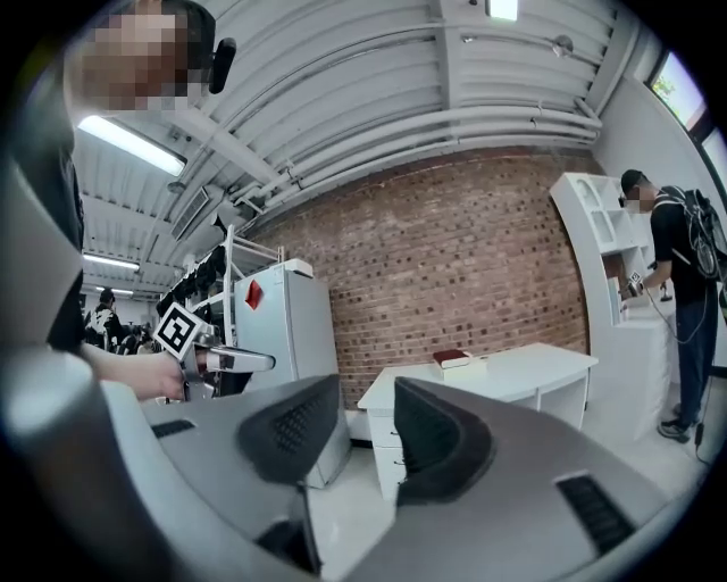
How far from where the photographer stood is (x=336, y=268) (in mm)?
1541

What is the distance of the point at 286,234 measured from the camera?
1.813 m

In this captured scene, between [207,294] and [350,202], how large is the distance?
1.604 meters

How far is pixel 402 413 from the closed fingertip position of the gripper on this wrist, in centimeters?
4.0

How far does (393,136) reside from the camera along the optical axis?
1259 millimetres

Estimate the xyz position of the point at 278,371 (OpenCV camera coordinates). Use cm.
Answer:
(-51.5, 46.3, 89.8)

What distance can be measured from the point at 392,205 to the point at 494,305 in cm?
119.1

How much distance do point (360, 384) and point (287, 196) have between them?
1975 millimetres

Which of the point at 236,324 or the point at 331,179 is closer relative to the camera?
the point at 236,324

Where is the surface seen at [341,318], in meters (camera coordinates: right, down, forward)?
(-0.216, 0.228, 1.474)

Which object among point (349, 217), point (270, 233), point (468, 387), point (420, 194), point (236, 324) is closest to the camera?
point (468, 387)

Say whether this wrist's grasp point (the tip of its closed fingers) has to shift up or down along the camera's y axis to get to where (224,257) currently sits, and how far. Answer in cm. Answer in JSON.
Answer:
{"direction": "up", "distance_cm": 32.7}

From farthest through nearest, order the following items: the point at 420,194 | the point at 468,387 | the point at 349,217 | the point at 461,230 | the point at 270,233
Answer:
the point at 270,233
the point at 349,217
the point at 420,194
the point at 461,230
the point at 468,387

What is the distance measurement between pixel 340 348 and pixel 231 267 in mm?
1123

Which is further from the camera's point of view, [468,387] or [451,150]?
[451,150]

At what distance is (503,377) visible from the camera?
0.671m

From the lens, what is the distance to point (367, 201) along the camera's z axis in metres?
1.530

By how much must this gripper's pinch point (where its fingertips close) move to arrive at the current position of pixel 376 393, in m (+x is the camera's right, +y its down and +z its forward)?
(0.063, 0.491, 0.737)

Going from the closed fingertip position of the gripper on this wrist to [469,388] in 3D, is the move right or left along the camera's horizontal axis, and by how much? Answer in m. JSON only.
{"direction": "right", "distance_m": 0.501}

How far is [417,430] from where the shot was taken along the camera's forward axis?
7.8 cm

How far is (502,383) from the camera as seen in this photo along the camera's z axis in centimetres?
62.1

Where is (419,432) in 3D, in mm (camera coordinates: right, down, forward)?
(29, 75, 75)

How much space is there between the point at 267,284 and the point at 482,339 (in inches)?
60.15

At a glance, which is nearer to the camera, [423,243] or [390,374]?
[390,374]

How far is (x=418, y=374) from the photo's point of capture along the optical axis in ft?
3.370

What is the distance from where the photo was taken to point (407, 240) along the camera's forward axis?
1366 mm

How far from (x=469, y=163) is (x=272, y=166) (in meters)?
2.072
